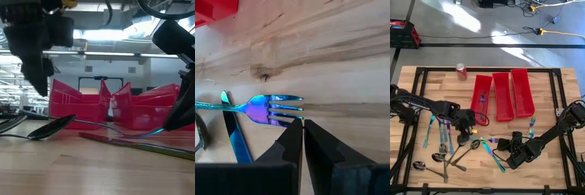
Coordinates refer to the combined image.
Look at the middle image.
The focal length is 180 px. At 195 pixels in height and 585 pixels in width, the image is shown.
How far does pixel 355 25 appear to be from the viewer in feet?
0.344

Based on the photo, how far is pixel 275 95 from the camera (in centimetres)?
14.4

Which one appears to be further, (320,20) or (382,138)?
(320,20)

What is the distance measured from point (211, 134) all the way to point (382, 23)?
0.208 m

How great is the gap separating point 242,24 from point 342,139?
0.484ft

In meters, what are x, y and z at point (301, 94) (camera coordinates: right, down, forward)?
(0.006, -0.002, 0.129)

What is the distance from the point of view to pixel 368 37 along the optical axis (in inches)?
3.94

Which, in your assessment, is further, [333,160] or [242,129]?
[242,129]

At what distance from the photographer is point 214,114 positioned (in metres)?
0.211

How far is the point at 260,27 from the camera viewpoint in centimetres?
16.1

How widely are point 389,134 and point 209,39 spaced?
227 mm

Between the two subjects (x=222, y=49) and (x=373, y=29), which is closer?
(x=373, y=29)

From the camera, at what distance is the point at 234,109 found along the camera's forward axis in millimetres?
172

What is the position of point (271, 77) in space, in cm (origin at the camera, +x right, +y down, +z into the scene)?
(-1.8, -1.7, 14.9)

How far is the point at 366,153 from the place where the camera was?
9.9cm

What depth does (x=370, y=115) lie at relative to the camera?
3.87 inches

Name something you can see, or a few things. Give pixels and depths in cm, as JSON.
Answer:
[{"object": "iridescent fork", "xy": [261, 108], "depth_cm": 14.9}]

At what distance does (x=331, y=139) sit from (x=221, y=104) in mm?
148
